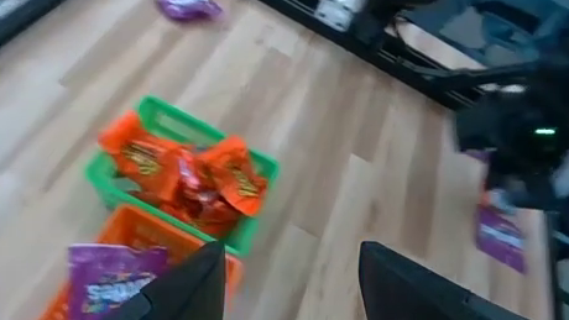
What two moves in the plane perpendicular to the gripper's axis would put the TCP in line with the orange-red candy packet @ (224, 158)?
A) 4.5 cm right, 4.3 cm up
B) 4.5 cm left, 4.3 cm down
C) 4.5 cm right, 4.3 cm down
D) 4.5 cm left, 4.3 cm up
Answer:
B) 4.5 cm left, 4.3 cm down
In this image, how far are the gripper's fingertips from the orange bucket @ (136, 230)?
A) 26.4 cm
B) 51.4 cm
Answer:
A) 26.4 cm
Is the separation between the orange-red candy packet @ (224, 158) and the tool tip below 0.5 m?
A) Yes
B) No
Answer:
A) Yes
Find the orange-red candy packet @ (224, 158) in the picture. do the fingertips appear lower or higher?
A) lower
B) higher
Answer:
A) lower
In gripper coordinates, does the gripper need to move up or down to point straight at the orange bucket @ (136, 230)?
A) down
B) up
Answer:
A) down
